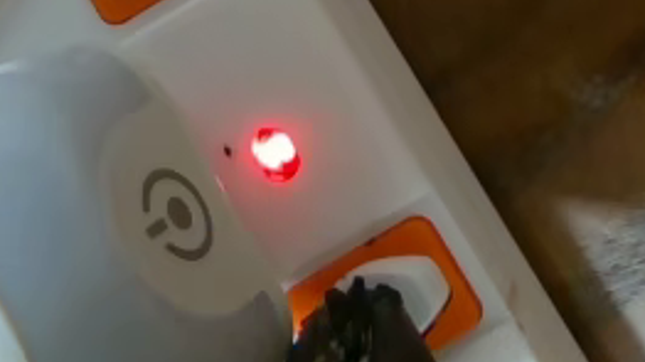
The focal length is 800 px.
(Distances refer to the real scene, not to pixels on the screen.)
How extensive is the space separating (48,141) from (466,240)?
0.053 m

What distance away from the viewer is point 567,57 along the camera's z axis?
107 mm

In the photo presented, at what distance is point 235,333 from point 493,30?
0.182 ft

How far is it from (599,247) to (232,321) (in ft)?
0.192

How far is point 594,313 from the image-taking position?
11.8 centimetres

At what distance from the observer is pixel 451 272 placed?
0.336ft

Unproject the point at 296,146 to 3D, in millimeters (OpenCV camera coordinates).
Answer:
(-3, -5, 101)

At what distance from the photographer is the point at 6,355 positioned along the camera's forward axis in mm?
74

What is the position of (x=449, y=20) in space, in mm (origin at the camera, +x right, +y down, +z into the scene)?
(18, -23, 111)

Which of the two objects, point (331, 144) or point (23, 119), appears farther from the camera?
point (331, 144)

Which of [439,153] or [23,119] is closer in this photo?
[23,119]

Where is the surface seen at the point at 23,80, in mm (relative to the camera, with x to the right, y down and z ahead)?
(-29, -10, 78)

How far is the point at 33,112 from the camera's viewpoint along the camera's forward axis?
0.247 feet

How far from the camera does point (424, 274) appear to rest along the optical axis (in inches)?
4.02

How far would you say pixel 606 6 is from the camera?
103 mm

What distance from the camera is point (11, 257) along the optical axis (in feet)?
0.238

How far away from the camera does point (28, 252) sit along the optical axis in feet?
0.239

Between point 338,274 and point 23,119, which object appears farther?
point 338,274

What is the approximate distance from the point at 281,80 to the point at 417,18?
0.081 feet
